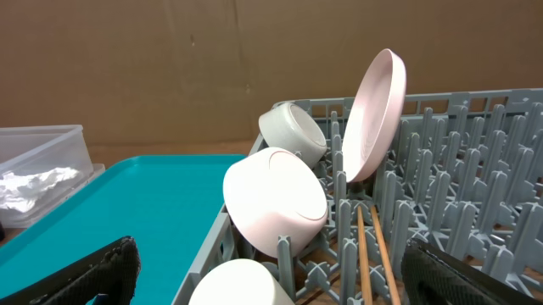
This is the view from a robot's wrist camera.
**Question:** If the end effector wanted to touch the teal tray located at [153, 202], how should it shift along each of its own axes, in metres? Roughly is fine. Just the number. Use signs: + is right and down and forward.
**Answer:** (-0.19, 0.20, 0.31)

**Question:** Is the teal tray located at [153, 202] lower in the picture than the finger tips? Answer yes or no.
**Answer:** No

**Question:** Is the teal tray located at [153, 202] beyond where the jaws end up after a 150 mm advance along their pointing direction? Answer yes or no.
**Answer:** Yes

